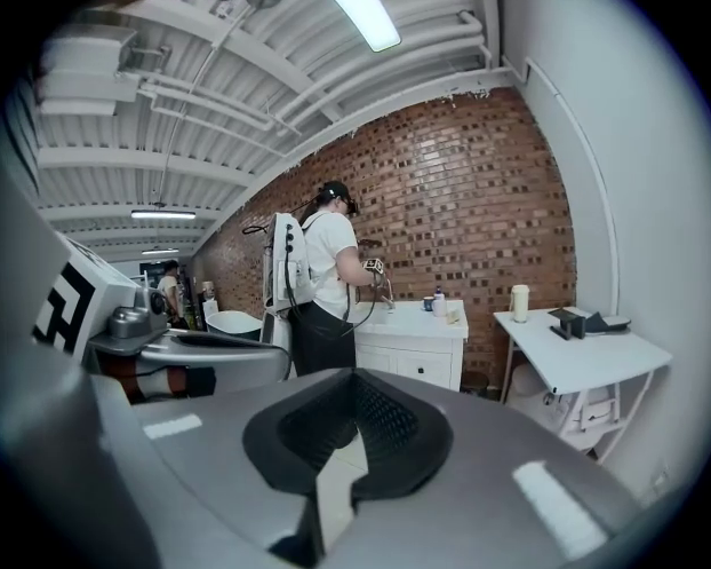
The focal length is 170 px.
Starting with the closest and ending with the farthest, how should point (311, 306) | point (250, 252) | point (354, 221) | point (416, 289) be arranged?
point (311, 306), point (416, 289), point (354, 221), point (250, 252)

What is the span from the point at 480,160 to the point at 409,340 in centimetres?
120.3

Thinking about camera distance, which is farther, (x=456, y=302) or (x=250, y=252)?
(x=250, y=252)

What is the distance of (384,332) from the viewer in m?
0.84

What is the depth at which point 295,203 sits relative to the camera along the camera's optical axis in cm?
163.1

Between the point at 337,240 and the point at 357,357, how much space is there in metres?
0.70

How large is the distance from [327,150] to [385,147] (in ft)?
1.93

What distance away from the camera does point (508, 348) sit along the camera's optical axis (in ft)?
2.97

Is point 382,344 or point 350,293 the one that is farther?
point 382,344

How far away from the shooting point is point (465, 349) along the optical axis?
1.06 m

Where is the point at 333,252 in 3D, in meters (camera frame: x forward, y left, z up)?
(0.704, 0.093, 0.133)

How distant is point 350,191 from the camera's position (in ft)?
4.31

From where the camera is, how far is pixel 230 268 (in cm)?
264.6

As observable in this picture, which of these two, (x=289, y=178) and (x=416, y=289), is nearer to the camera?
(x=416, y=289)

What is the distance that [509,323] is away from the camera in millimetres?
700

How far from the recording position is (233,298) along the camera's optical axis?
2.73m

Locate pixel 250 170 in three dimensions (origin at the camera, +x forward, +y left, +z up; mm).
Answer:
(1822, 1387, 1507)

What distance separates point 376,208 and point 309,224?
69.6 cm

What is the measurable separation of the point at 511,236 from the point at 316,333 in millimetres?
1244

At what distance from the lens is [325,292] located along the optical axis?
728 millimetres

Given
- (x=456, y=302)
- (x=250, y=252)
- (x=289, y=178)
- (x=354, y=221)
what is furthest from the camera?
(x=250, y=252)

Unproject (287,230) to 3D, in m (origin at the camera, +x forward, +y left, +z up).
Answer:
(0.645, 0.272, 0.214)

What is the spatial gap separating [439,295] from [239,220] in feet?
9.37
